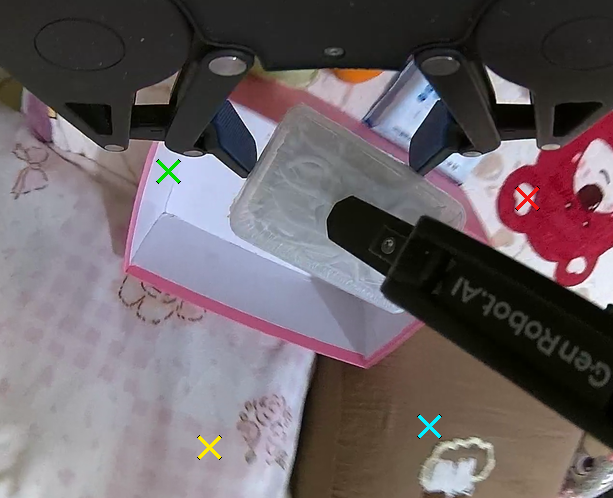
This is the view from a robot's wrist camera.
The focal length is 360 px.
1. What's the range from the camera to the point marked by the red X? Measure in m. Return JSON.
{"estimate_m": 0.360}
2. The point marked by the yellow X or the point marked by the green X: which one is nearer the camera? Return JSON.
{"estimate": "point marked by the yellow X"}
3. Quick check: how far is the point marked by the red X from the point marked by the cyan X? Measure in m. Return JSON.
{"estimate_m": 0.294}
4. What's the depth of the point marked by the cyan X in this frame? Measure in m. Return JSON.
{"estimate_m": 0.377}
